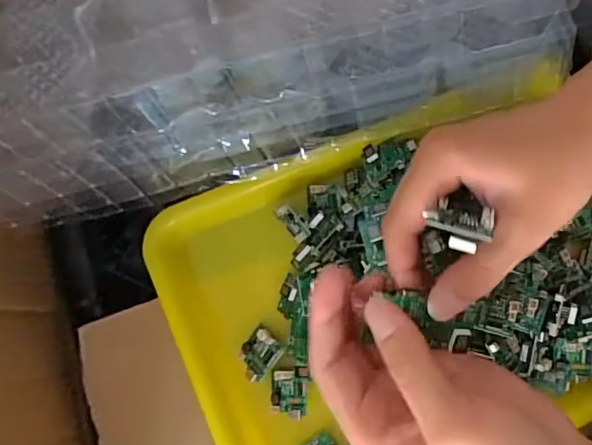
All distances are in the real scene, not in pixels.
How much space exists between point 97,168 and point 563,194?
278 mm

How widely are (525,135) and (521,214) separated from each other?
37mm

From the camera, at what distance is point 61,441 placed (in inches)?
15.96

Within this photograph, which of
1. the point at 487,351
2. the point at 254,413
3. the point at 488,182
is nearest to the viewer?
the point at 488,182

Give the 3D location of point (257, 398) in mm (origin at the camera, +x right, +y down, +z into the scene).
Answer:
(-21, 121, 384)

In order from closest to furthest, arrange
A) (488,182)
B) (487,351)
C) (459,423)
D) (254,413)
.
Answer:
(459,423), (488,182), (487,351), (254,413)

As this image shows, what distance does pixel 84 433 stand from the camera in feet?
1.394

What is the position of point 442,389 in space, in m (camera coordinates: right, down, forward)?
(0.061, 0.067, 0.206)

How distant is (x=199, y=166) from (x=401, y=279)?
0.551 feet

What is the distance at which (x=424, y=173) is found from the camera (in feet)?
0.782

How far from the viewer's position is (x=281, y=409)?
376 mm

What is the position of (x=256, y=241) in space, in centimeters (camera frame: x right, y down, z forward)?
(-2.4, 1.3, 40.7)

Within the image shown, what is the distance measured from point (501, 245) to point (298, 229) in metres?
0.174

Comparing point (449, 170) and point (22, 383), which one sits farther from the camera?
point (22, 383)

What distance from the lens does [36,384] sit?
1.330ft

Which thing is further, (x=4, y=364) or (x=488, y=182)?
(x=4, y=364)

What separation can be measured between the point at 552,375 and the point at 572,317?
0.044 metres

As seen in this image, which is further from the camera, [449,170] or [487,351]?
[487,351]

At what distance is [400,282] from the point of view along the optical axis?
0.252m

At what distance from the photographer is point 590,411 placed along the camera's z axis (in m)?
0.332

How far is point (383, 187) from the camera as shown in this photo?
36.0cm

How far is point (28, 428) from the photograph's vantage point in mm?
387

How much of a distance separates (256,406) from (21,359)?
0.520 ft
